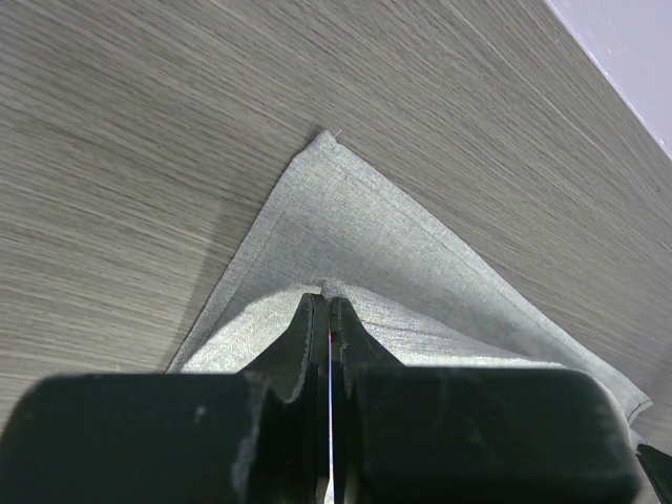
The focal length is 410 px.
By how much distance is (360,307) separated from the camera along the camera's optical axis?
23.8 cm

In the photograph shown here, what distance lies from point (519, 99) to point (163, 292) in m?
0.237

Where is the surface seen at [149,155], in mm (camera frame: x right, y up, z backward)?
(-80, 42, -175)

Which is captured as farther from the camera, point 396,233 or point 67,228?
point 396,233

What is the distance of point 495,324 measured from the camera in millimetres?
306

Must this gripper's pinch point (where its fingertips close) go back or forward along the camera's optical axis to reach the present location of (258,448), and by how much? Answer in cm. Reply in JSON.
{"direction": "back", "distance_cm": 11.4}

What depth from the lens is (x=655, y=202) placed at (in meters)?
0.361

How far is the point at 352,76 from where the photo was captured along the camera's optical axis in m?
0.205

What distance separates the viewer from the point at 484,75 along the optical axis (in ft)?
0.791

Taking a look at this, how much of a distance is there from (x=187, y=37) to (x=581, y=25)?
234mm

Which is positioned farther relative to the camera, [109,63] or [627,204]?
[627,204]

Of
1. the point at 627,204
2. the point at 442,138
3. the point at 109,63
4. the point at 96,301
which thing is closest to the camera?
the point at 109,63

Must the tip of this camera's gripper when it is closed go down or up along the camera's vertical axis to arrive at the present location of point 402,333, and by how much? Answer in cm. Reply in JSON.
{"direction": "down", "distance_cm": 3.0}

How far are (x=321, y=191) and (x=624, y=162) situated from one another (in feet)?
0.864

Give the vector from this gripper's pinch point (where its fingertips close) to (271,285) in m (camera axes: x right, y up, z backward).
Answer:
(-0.031, 0.002, -0.067)

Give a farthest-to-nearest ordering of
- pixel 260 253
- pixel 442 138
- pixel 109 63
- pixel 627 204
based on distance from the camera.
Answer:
1. pixel 627 204
2. pixel 442 138
3. pixel 260 253
4. pixel 109 63

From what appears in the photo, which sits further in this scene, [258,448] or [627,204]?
[627,204]

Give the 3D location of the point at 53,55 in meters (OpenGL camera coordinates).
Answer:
(-0.105, 0.074, -0.151)

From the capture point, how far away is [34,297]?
16.9 centimetres

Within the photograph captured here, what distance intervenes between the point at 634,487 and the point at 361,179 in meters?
0.202

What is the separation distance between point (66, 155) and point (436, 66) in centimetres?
18.5

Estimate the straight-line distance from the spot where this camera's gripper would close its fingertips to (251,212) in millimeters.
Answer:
75

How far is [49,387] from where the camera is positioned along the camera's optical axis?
3.3 centimetres

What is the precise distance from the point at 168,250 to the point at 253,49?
0.098m

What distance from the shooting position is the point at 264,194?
7.95 inches

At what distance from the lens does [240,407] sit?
0.032 meters

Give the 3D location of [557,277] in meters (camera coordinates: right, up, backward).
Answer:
(0.175, -0.019, -0.326)
